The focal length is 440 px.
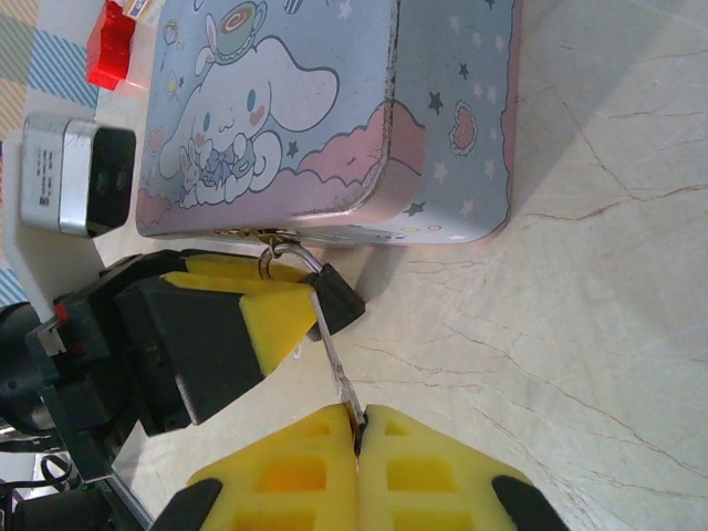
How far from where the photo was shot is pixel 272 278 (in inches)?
7.88

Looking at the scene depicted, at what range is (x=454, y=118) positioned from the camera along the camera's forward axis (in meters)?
0.125

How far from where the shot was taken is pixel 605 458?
0.130 m

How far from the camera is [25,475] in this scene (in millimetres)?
636

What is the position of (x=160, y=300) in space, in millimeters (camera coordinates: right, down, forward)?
(-68, 12, 156)

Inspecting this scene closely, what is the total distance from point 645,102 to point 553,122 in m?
0.027

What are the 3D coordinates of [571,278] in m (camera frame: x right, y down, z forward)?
(0.073, 0.004, 0.142)

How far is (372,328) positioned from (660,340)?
4.37 inches

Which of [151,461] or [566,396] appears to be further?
[151,461]

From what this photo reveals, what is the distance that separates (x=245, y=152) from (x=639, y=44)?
0.130 metres

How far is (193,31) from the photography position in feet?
0.605

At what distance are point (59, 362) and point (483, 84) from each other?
17.0 cm

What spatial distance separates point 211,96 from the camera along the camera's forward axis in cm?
16.6

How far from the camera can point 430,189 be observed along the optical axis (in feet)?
0.391

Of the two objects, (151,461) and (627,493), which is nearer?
(627,493)

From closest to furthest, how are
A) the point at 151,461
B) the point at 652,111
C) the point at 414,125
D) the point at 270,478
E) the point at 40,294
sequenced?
the point at 270,478 → the point at 414,125 → the point at 652,111 → the point at 40,294 → the point at 151,461

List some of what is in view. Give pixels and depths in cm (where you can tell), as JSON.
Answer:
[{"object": "key", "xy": [344, 382]}, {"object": "padlock", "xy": [337, 302], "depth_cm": 19.3}, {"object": "pale blue tin", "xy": [333, 111], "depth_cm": 11.6}]

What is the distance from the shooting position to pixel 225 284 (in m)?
0.170
